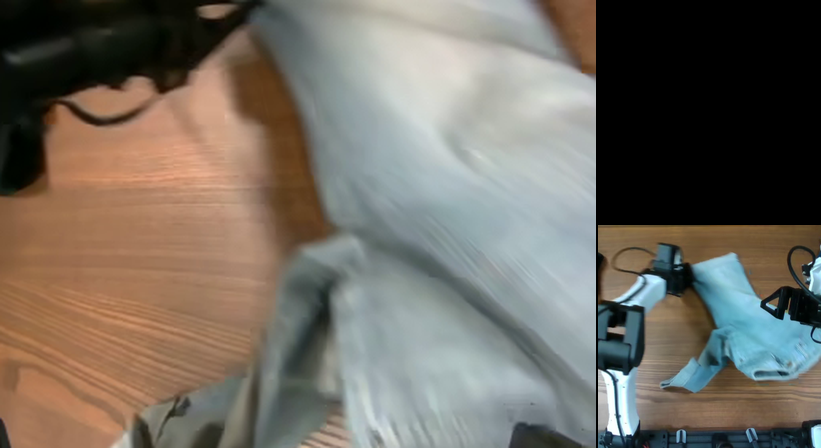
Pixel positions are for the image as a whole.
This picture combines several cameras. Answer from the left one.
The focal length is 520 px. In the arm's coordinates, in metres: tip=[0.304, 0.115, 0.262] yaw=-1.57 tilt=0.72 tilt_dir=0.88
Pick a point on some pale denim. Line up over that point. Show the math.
Pale denim: at (531, 259)
Where the gripper would land: (513, 318)
Gap right in the image ≈ 0.011 m
Gap up in the image ≈ 0.035 m
Image right, in the arm's axes = (cos(yaw), sin(yaw)) = (cos(-1.57), sin(-1.57)) = (0.001, -1.000)
Image up, in the arm's axes = (-sin(yaw), cos(yaw)) = (1.000, 0.001)
Move = gap right × image right + gap up × image up = 0.011 × (0.001, -1.000) + 0.035 × (1.000, 0.001) = (0.035, -0.011) m
Target = tip + move = (0.304, 0.115) + (0.035, -0.011) = (0.339, 0.104) m
Length of the move = √(0.035² + (-0.011)²) = 0.037 m
Lined up before the move (within 0.02 m)? 0.037 ≥ 0.02, so no
